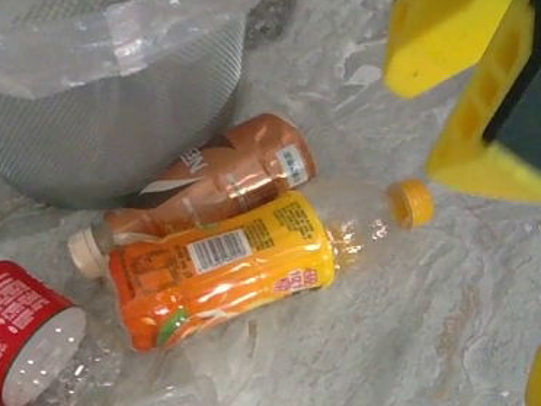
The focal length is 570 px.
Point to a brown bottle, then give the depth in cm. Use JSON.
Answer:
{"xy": [224, 176], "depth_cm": 35.3}

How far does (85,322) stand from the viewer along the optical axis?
0.328 m

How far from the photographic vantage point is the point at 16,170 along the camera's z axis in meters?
0.346

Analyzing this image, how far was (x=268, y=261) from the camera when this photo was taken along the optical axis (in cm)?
32.6

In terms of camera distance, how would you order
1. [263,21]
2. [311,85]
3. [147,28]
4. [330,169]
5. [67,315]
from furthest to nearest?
[263,21]
[311,85]
[330,169]
[67,315]
[147,28]

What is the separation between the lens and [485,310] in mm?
378

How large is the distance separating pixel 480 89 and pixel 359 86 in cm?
31.6

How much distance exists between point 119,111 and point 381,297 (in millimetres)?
203

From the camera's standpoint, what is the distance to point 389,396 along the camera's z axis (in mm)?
349

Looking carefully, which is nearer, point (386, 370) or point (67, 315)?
point (67, 315)

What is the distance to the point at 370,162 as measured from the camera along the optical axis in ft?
1.415

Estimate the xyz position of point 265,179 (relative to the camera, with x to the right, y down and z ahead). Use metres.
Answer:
(-0.004, -0.015, 0.357)

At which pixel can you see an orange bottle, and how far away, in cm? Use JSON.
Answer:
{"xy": [227, 271], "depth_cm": 32.0}

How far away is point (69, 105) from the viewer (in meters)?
0.283

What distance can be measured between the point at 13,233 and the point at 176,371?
0.497ft

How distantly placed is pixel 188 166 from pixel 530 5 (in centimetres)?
24.5

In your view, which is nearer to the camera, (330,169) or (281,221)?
(281,221)

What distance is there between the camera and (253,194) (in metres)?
0.357

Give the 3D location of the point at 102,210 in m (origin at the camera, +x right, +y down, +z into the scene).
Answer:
(-0.119, 0.005, 0.400)

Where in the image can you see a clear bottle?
(77,380)
